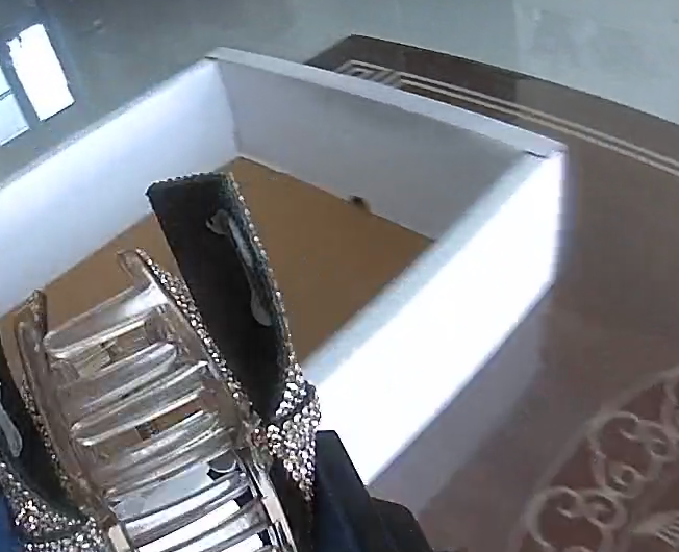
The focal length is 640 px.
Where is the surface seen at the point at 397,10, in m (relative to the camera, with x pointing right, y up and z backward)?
(0.250, 0.939, -2.179)

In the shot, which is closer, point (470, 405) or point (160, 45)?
point (470, 405)

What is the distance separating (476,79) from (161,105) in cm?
31.9

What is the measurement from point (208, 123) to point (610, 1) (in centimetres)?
205.4

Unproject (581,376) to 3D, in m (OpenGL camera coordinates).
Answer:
(0.143, -0.056, -0.350)

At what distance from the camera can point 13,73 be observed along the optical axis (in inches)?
94.42

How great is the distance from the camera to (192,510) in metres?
0.101

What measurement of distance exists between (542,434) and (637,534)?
0.078m

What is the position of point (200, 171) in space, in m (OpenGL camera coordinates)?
(-0.114, 0.088, -0.521)

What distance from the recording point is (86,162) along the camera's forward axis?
43.9 centimetres

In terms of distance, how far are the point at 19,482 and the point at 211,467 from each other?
0.032m

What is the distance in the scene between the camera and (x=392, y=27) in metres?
2.077

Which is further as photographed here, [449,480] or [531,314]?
[531,314]

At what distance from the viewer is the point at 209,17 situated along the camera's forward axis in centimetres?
245.0

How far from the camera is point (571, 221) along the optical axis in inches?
17.54

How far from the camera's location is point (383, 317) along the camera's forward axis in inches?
10.62

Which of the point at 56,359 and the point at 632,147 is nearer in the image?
the point at 56,359

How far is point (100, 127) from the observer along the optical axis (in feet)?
1.434

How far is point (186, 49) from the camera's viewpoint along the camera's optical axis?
2.233 m

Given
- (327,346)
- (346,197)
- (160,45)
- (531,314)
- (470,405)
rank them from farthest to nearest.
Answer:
(160,45) → (346,197) → (531,314) → (470,405) → (327,346)

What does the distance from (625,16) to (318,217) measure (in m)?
1.964

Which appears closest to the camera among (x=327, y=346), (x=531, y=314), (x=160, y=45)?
(x=327, y=346)
